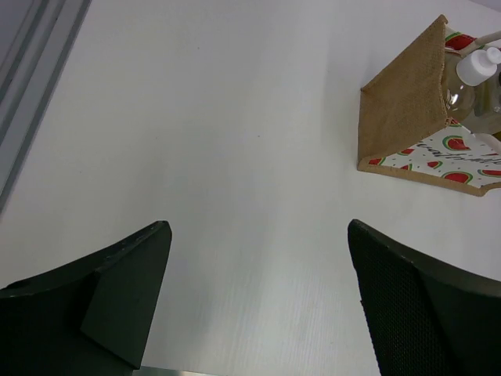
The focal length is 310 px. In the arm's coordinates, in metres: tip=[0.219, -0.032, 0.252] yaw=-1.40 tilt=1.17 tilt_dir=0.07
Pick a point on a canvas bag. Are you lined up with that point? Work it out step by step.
Canvas bag: pixel (409, 141)
Going straight down, the gripper lands at: (214, 257)
Offset right in the picture ≈ 0.207 m
Offset up in the picture ≈ 0.126 m
Picture right, in the arm's axes = (cos(yaw), sin(yaw)) = (cos(-1.40), sin(-1.40)) = (0.170, -0.985)
Picture up, in the arm's axes = (-sin(yaw), cos(yaw)) = (0.985, 0.170)
Move = offset right * picture right + offset up * picture up = 0.207 * (0.170, -0.985) + 0.126 * (0.985, 0.170) = (0.159, -0.182) m
Goal = tip + move = (0.219, -0.032) + (0.159, -0.182) = (0.378, -0.214) m
Distance to move = sqrt(0.159^2 + (-0.182)^2) = 0.242 m
Lined up (within 0.02 m)? 0.242 >= 0.02, so no
